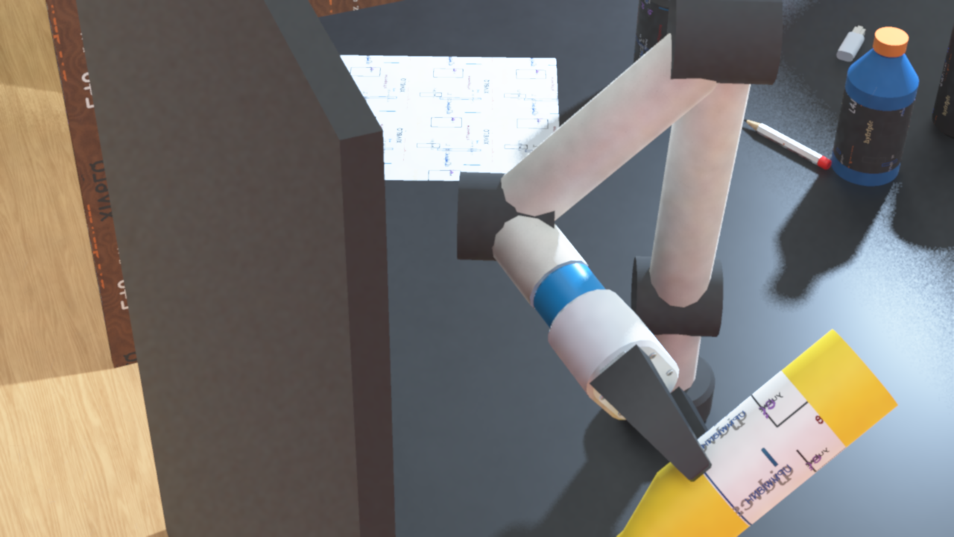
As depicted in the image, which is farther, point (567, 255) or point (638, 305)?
point (638, 305)

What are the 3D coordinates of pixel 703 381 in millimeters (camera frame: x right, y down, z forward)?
(184, 92, 1351)

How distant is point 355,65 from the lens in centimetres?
174.4

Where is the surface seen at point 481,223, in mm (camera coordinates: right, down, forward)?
(3, -31, 1125)

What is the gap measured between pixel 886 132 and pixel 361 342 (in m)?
0.89

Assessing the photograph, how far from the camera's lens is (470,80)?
1725 millimetres

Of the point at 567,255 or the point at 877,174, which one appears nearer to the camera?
the point at 567,255

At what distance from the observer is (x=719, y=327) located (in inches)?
50.43

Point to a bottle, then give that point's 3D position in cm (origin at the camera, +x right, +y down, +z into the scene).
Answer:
[876, 112], at (37.1, -14.5, 154.6)

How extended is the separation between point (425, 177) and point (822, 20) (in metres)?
0.51

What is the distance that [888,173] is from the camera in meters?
1.60

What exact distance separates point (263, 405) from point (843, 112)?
2.341 feet

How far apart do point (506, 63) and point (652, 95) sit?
27.45 inches

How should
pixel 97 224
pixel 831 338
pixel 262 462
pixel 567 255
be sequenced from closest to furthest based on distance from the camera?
pixel 831 338 < pixel 567 255 < pixel 262 462 < pixel 97 224

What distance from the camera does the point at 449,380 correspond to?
1.40 metres

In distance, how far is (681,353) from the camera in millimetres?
1311

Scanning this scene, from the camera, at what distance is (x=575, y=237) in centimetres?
153.9

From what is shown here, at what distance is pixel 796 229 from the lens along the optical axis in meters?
1.55
